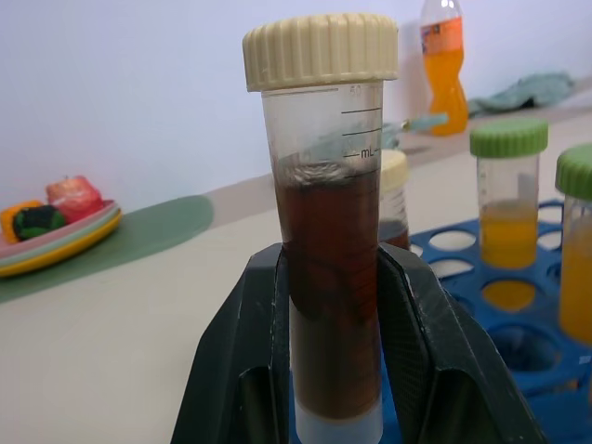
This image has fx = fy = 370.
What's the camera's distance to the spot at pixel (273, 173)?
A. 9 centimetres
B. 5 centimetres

A

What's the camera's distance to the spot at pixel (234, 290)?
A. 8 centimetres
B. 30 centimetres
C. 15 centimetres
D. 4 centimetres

A

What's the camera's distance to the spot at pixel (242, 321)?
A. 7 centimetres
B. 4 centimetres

A

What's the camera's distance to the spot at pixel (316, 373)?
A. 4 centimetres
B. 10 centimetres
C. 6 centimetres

B

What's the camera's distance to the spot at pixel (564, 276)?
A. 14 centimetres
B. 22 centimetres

A

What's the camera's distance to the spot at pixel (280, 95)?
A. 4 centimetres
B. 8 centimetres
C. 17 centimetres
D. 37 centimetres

B

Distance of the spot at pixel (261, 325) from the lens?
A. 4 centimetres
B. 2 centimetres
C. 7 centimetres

C

